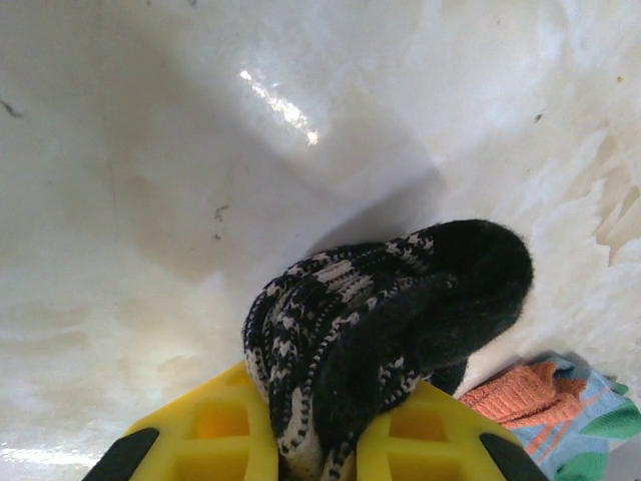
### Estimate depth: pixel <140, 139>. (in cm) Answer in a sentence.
I'd estimate 6.4 centimeters.

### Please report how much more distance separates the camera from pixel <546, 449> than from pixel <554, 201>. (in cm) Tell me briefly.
by 14.1 centimeters

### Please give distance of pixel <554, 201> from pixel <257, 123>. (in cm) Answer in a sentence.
It's about 9.9 centimeters.

